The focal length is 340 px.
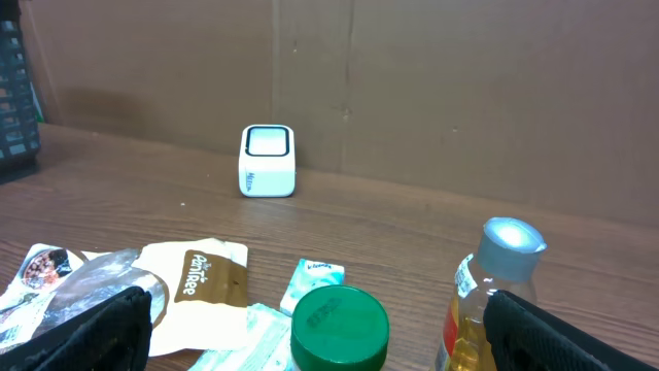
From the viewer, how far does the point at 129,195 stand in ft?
1.733

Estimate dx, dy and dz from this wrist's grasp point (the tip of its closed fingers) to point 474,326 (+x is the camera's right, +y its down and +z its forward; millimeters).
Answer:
(88, 49, 101)

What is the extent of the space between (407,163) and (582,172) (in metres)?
0.272

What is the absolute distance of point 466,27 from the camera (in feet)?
1.629

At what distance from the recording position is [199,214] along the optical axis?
1.597ft

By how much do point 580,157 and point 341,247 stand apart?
405 mm

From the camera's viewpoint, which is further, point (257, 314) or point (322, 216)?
point (322, 216)

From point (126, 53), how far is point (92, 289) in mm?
599

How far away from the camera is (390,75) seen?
55.8 centimetres

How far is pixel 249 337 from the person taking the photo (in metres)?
0.270

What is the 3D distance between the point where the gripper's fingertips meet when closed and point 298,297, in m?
0.233

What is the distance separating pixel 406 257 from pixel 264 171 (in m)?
0.251

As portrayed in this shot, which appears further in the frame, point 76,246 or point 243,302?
point 76,246

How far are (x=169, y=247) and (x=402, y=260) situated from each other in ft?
0.877

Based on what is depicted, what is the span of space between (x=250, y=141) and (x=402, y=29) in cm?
30.3

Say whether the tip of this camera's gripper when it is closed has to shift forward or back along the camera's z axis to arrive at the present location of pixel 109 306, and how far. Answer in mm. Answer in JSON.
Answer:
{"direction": "back", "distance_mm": 20}

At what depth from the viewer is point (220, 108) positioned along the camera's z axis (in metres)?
0.689

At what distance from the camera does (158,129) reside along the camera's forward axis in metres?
0.765

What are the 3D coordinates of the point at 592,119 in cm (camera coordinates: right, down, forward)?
(39.6, -9.7, 49.1)

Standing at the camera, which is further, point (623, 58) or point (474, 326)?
point (623, 58)

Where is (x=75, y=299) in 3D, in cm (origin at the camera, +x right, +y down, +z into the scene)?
(-22.4, 10.3, 29.6)

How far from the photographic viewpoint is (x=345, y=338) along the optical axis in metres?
0.207

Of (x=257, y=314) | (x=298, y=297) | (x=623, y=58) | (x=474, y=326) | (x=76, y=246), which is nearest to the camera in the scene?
(x=474, y=326)

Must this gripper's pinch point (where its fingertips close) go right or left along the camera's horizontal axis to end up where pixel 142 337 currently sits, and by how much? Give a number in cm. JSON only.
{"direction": "left", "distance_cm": 4.8}

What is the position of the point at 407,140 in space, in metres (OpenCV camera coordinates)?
(0.143, -0.077, 0.590)

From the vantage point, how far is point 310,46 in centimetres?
58.0

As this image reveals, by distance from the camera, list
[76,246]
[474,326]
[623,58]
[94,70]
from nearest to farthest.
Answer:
[474,326], [76,246], [623,58], [94,70]
